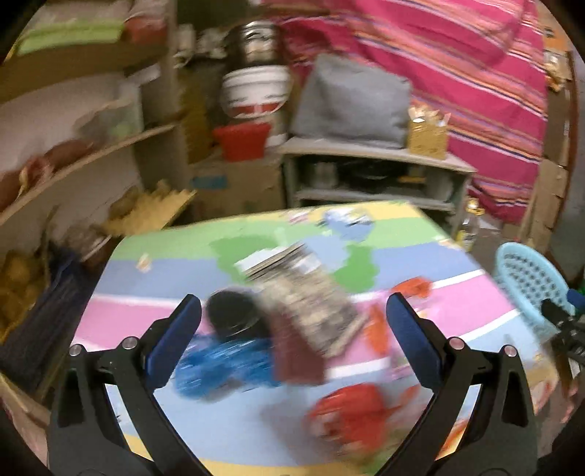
[request] What's the camera depth reading for the surface at (335, 106)?
[reply] 76.1 centimetres
[request] Which has the larger distance to the camera, the surface at (173, 386) or the surface at (270, 186)?
[reply] The surface at (270, 186)
[request] which of the surface at (458, 180) and the surface at (485, 196) does the camera see from farther away
[reply] The surface at (485, 196)
